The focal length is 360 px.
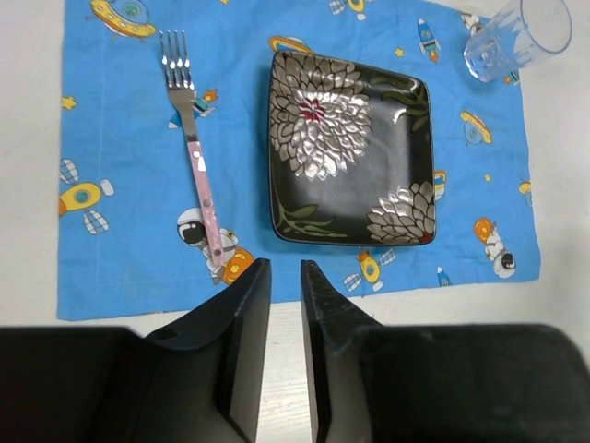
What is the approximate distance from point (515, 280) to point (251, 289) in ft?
1.519

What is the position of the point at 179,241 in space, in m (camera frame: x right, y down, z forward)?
(-0.106, 0.013, 0.324)

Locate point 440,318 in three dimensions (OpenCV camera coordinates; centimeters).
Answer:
(16.6, 10.7, 41.8)

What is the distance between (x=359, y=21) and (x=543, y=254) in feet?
1.273

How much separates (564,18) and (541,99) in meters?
0.123

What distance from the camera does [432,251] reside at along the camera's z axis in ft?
1.376

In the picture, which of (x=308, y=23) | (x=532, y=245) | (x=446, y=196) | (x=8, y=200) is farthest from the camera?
(x=532, y=245)

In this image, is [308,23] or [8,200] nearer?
[8,200]

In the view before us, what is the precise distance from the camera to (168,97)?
33.2 centimetres

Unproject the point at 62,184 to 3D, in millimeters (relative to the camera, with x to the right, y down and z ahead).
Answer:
(-195, -35, 296)

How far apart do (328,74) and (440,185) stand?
0.602ft

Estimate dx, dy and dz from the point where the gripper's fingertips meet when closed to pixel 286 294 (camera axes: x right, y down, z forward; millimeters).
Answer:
(-5, 50, 204)

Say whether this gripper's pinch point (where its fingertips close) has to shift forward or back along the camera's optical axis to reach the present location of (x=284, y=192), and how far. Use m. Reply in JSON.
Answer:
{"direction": "forward", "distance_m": 0.197}

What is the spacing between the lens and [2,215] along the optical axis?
0.917 feet

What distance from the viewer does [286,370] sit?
0.348 metres

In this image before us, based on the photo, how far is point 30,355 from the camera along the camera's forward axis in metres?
0.032

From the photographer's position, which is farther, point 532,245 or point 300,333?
point 532,245

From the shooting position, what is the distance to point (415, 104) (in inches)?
16.05

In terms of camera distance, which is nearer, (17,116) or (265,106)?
(17,116)

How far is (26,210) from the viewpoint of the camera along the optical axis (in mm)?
285

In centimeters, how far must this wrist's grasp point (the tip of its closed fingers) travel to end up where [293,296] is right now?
21.3

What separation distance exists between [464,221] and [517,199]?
10.3 cm

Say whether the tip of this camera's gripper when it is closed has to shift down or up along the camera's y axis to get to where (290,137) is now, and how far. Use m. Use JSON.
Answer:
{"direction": "up", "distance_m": 0.105}

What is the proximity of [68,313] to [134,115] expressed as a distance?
176mm

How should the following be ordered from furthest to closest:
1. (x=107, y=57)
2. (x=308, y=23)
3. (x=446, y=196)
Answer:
(x=446, y=196), (x=308, y=23), (x=107, y=57)

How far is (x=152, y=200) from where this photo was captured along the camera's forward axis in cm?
31.9

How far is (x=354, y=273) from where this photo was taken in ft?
1.254
